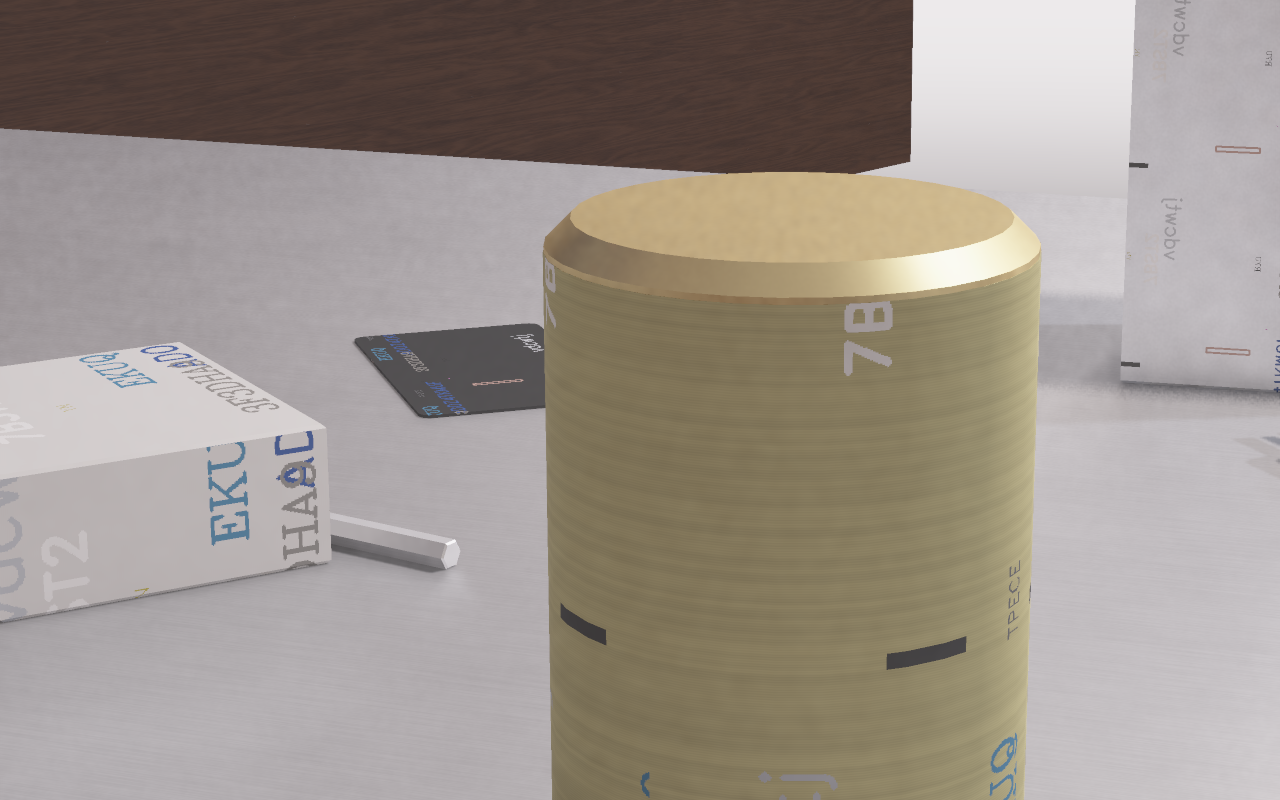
Check whether the distance from the camera to the spot at (634, 84) exceeds 1000 centimeters.
(1) No (2) Yes
Answer: 1
i need the depth for the card near (463, 368)
(1) 75.6 centimeters (2) 149.4 centimeters
Answer: 1
Need depth of the spot at (1259, 308) from the camera.
(1) 72.4 centimeters (2) 42.3 centimeters
Answer: 1
What is the distance between the camera and the spot at (330, 452)?
(1) 31.1 centimeters (2) 68.3 centimeters
Answer: 2
Tell me the distance from the camera to the spot at (583, 656).
(1) 41.3 centimeters (2) 81.9 centimeters
Answer: 1
